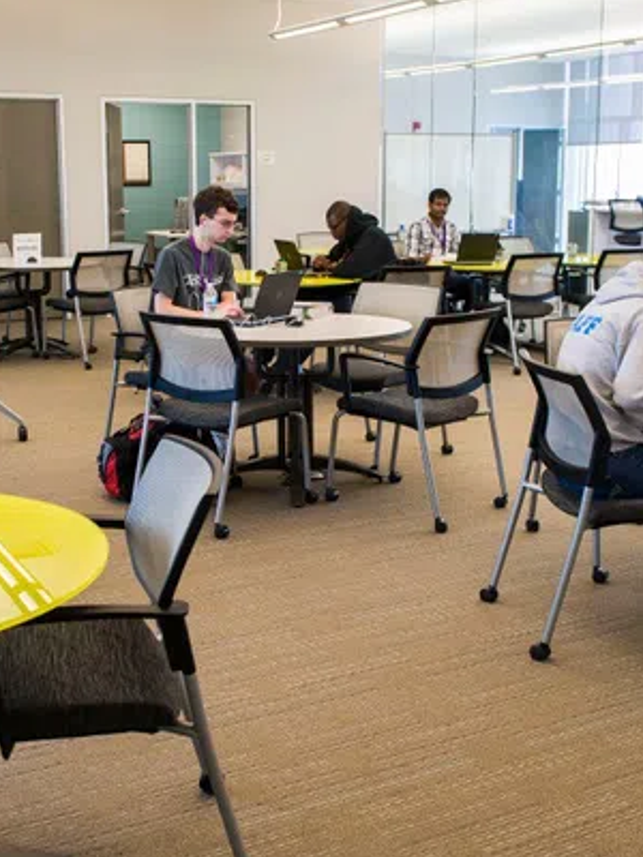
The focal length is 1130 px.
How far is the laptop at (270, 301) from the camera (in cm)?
507.8
